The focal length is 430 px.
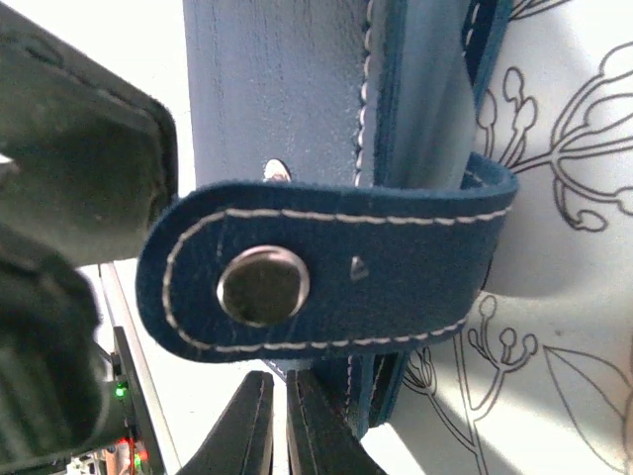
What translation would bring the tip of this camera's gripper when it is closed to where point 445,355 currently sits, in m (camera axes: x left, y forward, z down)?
(-0.029, -0.018, -0.014)

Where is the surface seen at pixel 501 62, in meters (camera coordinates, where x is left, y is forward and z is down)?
(-0.026, 0.062, -0.024)

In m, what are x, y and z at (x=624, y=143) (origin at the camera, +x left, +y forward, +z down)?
(-0.035, 0.051, -0.011)

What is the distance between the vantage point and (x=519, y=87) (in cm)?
6.0

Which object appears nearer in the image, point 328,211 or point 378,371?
point 328,211

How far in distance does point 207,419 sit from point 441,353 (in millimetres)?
202

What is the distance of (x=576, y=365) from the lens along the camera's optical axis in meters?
0.06

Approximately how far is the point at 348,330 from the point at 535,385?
0.03 m

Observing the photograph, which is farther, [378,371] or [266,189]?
[378,371]

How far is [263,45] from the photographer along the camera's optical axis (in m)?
0.07

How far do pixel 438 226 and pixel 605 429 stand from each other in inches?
1.37

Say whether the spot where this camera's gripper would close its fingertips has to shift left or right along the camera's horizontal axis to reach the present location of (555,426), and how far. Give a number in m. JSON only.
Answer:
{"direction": "right", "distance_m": 0.040}

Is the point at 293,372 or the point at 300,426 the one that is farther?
the point at 293,372

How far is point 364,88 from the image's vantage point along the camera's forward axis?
0.06 meters

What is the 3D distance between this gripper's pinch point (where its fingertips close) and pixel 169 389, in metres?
0.23

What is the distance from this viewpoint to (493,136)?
6.4 centimetres

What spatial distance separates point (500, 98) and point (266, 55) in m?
0.04

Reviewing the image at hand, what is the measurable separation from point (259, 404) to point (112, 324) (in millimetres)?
536

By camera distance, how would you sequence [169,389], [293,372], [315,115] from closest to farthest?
[315,115] → [293,372] → [169,389]

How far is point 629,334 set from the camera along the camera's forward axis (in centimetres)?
5.3

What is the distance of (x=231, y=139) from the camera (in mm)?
89

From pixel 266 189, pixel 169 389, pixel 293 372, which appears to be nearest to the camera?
pixel 266 189

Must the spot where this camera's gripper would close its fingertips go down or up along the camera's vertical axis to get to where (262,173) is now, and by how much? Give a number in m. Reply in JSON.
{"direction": "up", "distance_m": 0.047}

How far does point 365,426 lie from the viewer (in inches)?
3.32

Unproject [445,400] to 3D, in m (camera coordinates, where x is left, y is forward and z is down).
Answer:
(-0.023, 0.078, 0.029)

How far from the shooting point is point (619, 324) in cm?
5.4

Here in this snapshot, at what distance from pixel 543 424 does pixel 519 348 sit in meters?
0.01
